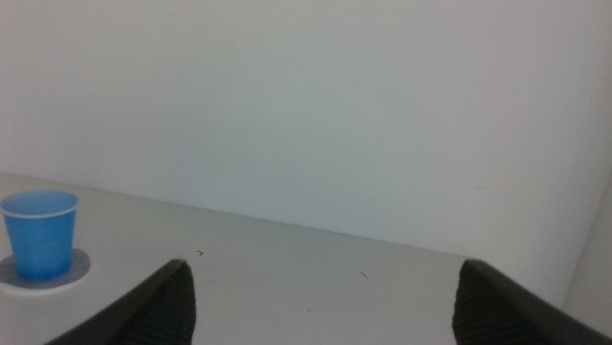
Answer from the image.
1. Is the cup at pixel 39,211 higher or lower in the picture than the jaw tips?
higher
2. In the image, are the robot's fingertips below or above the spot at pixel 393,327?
above
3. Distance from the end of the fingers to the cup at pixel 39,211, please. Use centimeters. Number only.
42.8
